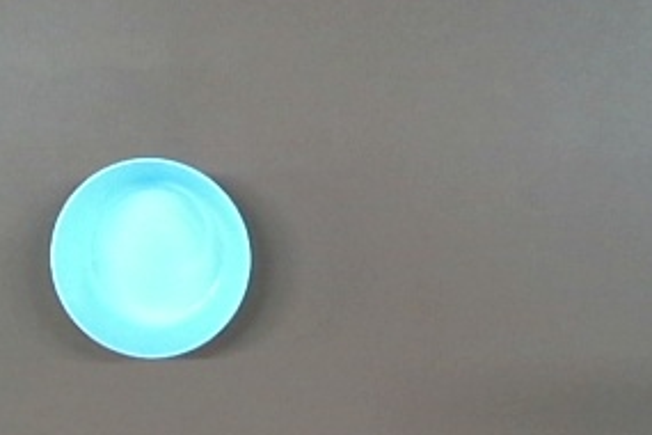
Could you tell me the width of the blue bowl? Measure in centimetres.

12.3

